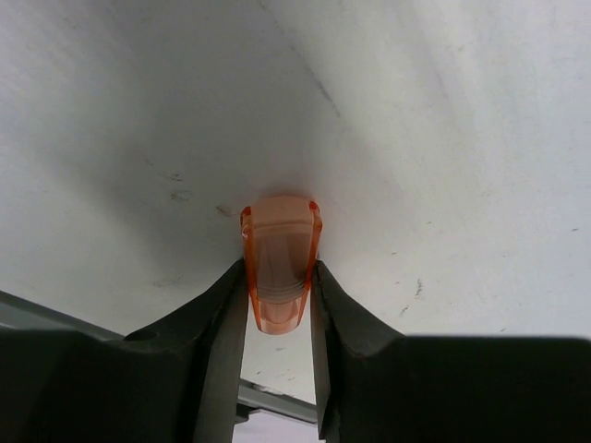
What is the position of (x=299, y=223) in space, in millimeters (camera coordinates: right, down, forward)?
(1, -1, 113)

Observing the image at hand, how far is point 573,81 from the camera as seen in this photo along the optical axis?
9.5 cm

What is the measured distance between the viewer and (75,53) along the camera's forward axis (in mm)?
80

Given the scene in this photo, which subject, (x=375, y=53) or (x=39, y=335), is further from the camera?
(x=375, y=53)

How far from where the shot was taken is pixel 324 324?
0.09 metres

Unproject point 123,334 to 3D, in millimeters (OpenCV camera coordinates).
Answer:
(-92, 57, 191)

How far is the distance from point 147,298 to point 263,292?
2.47 inches

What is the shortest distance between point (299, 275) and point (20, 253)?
0.10 m

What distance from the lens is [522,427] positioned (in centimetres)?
2.9

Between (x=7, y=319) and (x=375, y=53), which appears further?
(x=7, y=319)

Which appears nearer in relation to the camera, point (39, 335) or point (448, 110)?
point (39, 335)

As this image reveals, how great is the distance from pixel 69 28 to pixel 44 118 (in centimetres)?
2.7

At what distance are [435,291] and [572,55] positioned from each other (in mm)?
115

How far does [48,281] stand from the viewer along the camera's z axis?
0.485 ft

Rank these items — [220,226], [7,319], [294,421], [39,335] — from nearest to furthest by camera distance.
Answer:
[39,335], [220,226], [7,319], [294,421]

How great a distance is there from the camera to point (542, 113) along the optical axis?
10.1 centimetres

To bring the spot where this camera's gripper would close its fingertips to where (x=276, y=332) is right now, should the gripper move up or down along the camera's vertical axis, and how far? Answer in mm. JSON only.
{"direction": "down", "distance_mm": 31}

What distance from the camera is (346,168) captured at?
112 millimetres

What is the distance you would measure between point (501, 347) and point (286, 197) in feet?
0.29

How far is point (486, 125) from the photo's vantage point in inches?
4.06

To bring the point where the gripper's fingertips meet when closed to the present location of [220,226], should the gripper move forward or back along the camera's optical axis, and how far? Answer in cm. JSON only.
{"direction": "back", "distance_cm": 2.1}

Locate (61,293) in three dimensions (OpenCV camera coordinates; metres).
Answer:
(-0.102, 0.029, 0.155)

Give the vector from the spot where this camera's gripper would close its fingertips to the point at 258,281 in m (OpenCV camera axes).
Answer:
(-0.007, 0.003, -0.019)

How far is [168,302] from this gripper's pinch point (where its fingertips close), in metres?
0.06

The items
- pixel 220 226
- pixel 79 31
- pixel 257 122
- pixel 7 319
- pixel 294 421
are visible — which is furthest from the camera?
pixel 294 421

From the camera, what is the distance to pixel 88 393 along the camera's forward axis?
3.7cm

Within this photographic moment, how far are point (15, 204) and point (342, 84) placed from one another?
4.23 inches
